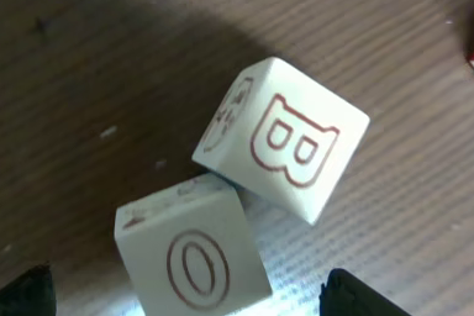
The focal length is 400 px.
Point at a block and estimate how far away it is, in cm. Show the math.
Location: (190, 257)
Endpoints: (131, 278), (249, 231)
Span in pixels = sqrt((249 - 131)^2 + (278 - 231)^2) = 127 px
Physical span ≈ 2.9 cm
Depth = focal length * physical span / span in pixels = 400 * 2.9 / 127 = 9.1 cm
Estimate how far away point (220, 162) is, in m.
0.093
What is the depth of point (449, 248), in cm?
13.8
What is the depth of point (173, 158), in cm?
12.2
